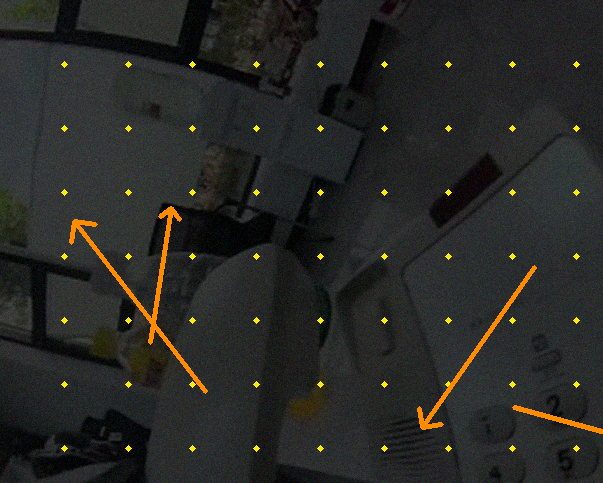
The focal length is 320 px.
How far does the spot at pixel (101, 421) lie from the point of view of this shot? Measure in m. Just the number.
1.80
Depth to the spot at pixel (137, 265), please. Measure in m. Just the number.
0.20
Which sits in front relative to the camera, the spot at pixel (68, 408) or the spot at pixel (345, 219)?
spot at pixel (345, 219)
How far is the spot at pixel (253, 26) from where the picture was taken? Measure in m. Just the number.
2.00
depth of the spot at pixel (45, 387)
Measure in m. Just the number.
2.08
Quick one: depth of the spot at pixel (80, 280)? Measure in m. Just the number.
2.12
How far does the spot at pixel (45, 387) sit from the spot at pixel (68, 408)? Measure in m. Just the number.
0.34
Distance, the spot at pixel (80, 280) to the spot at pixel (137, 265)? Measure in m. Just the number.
2.54
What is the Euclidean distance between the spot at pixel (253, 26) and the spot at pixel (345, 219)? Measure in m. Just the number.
1.43
